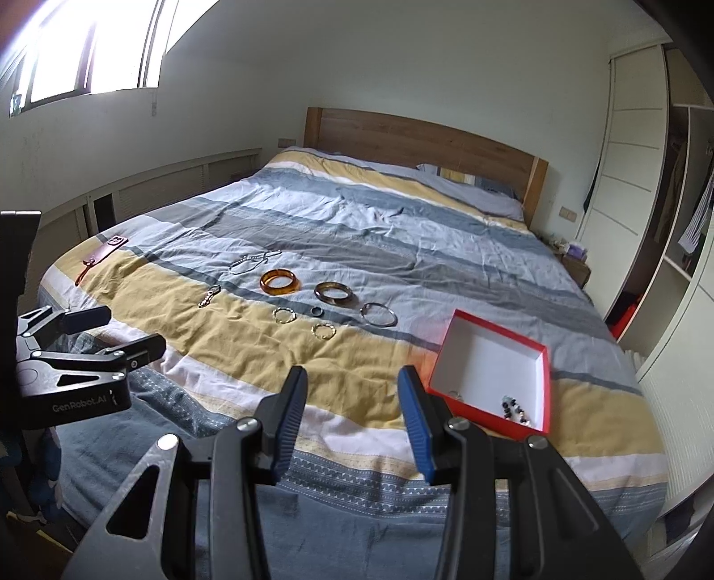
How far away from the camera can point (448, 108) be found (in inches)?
62.74

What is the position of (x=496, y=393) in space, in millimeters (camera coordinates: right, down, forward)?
(226, 165, 382)

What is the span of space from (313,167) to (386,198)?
564 mm

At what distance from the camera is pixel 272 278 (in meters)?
0.558

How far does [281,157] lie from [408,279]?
4.648 ft

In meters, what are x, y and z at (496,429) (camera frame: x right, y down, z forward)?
(0.197, 0.194, 0.314)

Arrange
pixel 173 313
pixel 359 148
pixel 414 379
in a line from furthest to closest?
pixel 359 148
pixel 173 313
pixel 414 379

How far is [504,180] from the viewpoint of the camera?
5.522ft

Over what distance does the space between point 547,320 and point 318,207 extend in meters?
0.861

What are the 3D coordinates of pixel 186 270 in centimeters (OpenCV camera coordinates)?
(-38.0, -4.8, 52.8)

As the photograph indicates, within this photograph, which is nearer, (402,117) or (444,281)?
(444,281)

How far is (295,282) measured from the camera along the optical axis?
54.9cm

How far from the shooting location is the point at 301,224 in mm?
833

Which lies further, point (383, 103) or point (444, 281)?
point (383, 103)

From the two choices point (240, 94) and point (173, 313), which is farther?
point (240, 94)

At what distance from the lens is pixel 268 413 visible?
0.083 meters

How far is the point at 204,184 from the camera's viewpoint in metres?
1.659

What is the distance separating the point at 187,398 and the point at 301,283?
13.12 inches

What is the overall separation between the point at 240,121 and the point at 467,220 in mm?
1823

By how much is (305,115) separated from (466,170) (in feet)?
4.361

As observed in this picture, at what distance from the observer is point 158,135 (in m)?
1.105

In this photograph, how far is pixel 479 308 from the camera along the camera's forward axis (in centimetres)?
57.4

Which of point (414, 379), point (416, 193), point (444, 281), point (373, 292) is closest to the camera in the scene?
point (414, 379)
